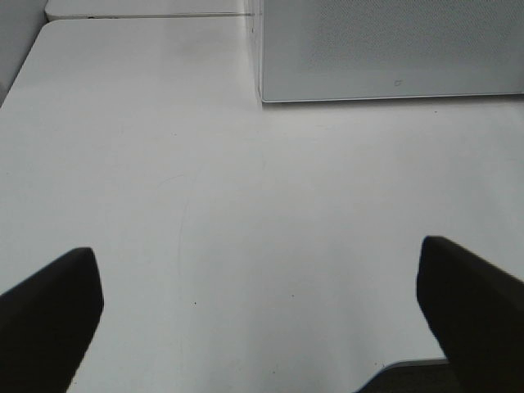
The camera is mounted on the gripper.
Calculate the tool-frame translation, excluding approach, that aligns the gripper with the microwave at pixel x=321, y=49.
Answer: Right: 7.9 cm and up: 4.5 cm.
How far must the end effector move forward until its tips are level with the microwave at pixel x=321, y=49?
Answer: About 40.8 cm.
